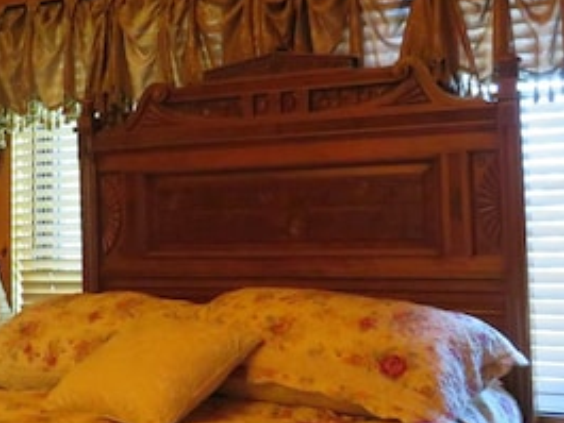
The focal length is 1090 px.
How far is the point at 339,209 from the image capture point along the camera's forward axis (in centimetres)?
349

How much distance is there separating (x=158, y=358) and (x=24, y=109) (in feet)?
5.49

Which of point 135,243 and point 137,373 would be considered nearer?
point 137,373

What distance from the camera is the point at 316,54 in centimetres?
357

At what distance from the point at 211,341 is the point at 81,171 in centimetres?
120

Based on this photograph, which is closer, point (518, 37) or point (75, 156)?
point (518, 37)

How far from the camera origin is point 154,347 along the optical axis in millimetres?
2927

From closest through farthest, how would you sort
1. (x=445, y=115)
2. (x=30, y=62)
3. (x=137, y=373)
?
1. (x=137, y=373)
2. (x=445, y=115)
3. (x=30, y=62)

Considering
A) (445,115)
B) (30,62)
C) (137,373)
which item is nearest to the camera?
(137,373)

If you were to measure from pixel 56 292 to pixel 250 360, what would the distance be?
146cm

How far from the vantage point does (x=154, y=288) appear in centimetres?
375

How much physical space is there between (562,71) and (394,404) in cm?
118

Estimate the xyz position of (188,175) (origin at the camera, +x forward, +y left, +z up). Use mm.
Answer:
(3732, 324, 125)

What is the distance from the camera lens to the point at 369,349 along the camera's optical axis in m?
2.87

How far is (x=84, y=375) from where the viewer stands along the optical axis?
2930mm

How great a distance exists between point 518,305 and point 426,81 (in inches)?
28.3

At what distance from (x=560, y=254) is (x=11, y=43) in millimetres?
2238

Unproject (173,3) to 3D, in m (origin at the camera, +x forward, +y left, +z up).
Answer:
(3.87, 0.39, 0.75)

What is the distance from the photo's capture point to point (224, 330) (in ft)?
9.91

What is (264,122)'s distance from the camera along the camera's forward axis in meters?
3.56

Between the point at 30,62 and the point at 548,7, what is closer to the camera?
the point at 548,7

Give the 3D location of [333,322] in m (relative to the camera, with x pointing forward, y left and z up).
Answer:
(3.01, -0.14, -0.30)

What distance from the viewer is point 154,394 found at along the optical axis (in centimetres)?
275
